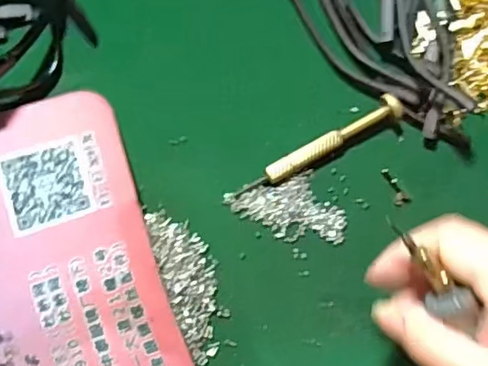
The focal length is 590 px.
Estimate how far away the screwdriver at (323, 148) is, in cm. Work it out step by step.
Opposite edges: (242, 191), (398, 99)
Physical size parallel to the image plane: about 9.0 cm
Apparent size = sqrt((398 - 242)^2 + (191 - 99)^2) = 181 px
Depth = focal length * physical size / apparent size = 590 * 9.0 / 181 = 29.3 cm
